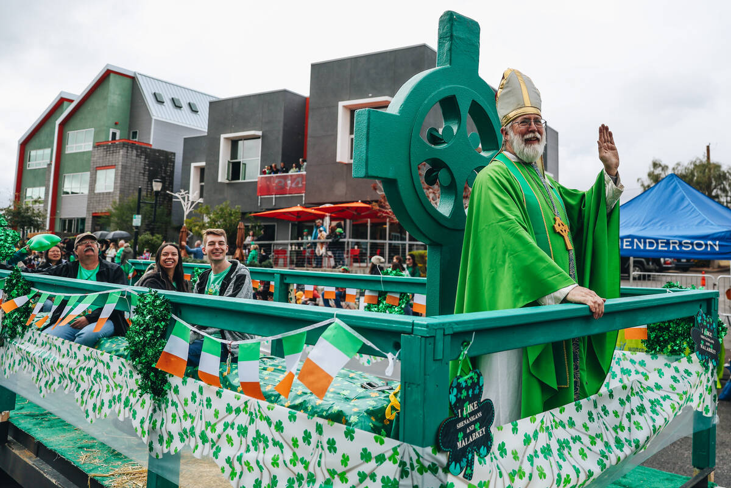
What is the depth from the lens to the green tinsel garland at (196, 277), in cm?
718.0
